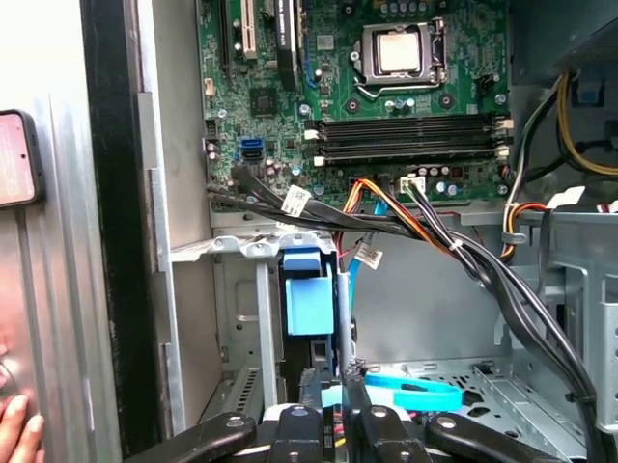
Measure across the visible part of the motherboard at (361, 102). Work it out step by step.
Physical size ≈ 24.4 cm
Opposite edges: (204, 102), (508, 102)
Size in the image = 508 - 204 = 304 px
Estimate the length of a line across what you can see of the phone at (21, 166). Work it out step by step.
Physical size ≈ 7.8 cm
Opposite edges: (21, 111), (21, 205)
Size in the image = 205 - 111 = 94 px
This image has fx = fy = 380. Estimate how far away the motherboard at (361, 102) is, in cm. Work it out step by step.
Distance from the camera = focal length * physical size / size in the image = 380 * 24.4 / 304 = 30.5 cm
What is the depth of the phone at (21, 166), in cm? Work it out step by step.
Distance from the camera = focal length * physical size / size in the image = 380 * 7.8 / 94 = 31.5 cm
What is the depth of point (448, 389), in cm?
20.0
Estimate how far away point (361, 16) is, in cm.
30.0
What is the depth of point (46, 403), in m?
0.347
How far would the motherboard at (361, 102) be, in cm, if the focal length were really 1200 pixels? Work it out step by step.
Distance from the camera = focal length * physical size / size in the image = 1200 * 24.4 / 304 = 96.3 cm
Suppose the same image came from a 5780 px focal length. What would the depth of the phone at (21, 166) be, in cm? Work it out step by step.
Distance from the camera = focal length * physical size / size in the image = 5780 * 7.8 / 94 = 479.6 cm
